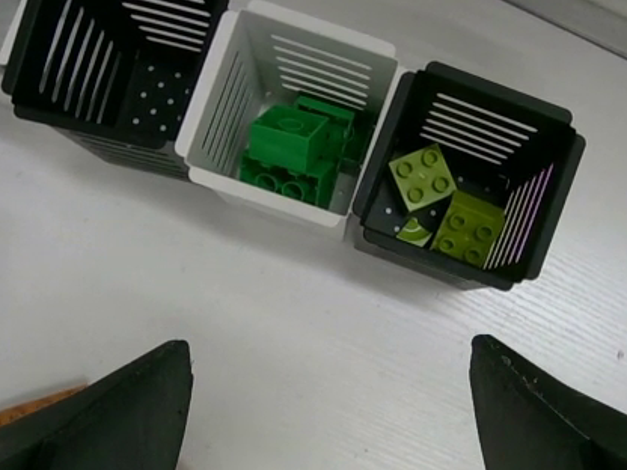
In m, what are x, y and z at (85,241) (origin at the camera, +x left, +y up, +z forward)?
(0.139, -0.005, 0.372)

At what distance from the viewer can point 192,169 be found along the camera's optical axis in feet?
0.863

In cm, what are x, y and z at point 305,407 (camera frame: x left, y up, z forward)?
(0.5, -10.4, 35.3)

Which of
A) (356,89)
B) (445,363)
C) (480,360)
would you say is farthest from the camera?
(445,363)

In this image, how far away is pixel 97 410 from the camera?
9.7 centimetres

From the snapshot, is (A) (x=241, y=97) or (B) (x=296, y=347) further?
(B) (x=296, y=347)

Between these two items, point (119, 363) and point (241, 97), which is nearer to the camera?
point (241, 97)

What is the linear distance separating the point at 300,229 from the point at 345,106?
78 mm

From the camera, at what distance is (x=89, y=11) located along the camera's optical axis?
12.43 inches

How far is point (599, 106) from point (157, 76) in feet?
0.904

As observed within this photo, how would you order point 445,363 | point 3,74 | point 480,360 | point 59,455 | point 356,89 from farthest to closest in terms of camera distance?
point 445,363, point 356,89, point 3,74, point 480,360, point 59,455

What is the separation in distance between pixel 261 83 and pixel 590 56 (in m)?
0.206

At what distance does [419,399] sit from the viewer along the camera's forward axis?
350mm

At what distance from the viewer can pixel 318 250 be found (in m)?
0.364

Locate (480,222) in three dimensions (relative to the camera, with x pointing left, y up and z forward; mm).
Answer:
(-92, 7, 326)

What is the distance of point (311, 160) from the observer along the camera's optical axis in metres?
0.312

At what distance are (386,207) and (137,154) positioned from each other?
0.145 meters

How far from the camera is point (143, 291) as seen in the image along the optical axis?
0.366 m

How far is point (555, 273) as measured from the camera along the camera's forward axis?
1.165 ft

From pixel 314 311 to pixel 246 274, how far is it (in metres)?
0.047

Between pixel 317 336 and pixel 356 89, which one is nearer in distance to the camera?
pixel 356 89

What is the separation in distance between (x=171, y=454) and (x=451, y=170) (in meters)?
0.275

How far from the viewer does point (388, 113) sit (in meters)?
0.262
